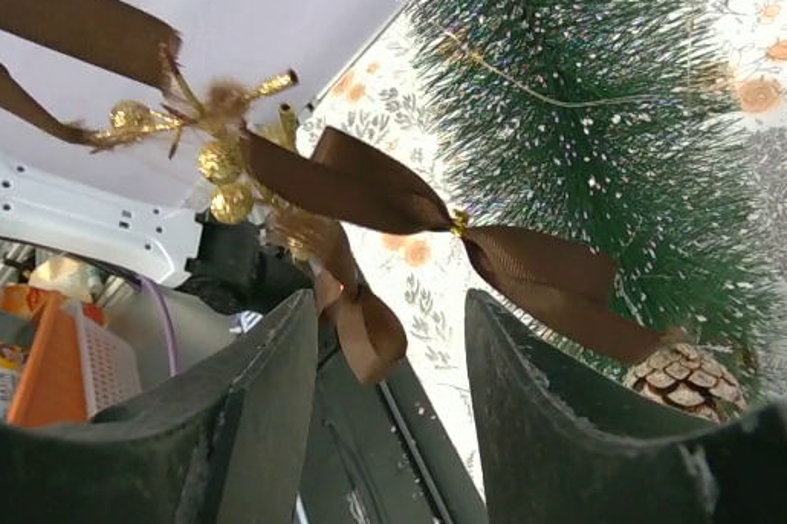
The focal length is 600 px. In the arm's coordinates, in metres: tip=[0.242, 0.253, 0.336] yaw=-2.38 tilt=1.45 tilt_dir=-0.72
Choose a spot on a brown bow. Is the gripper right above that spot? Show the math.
Brown bow: pixel (543, 275)
Spot straight below the gripper: (700, 473)
Offset right in the picture ≈ 0.021 m (measured in the arm's xy plane; from this camera angle, the point appears left of the landing spot)
Offset up in the picture ≈ 0.022 m
Picture right, in the arm's axes = (cos(yaw), sin(yaw)) = (cos(-2.38), sin(-2.38)) = (-0.724, -0.690)
Picture up, in the arm's axes = (-sin(yaw), cos(yaw)) = (0.690, -0.724)
Move = offset right * picture right + offset up * picture up = 0.021 * (-0.724, -0.690) + 0.022 * (0.690, -0.724) = (0.000, -0.030) m
Goal = tip + move = (0.242, 0.253) + (0.000, -0.030) = (0.242, 0.223) m
Length of the move = sqrt(0.000^2 + (-0.030)^2) = 0.030 m
Lined up (within 0.02 m)? 0.030 >= 0.02, so no
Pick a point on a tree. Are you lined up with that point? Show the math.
Tree: pixel (586, 84)
Spot straight below the gripper: (700, 473)
Offset right in the picture ≈ 0.051 m (measured in the arm's xy plane; from this camera angle, the point appears left of the landing spot)
Offset up in the picture ≈ 0.073 m
Picture right, in the arm's axes = (cos(yaw), sin(yaw)) = (cos(-2.38), sin(-2.38)) = (-0.724, -0.690)
Picture up, in the arm's axes = (-sin(yaw), cos(yaw)) = (0.690, -0.724)
Move = offset right * picture right + offset up * picture up = 0.051 * (-0.724, -0.690) + 0.073 * (0.690, -0.724) = (0.013, -0.088) m
Goal = tip + move = (0.242, 0.253) + (0.013, -0.088) = (0.255, 0.165) m
Length of the move = sqrt(0.013^2 + (-0.088)^2) = 0.089 m
Lined up (within 0.02 m)? 0.089 >= 0.02, so no
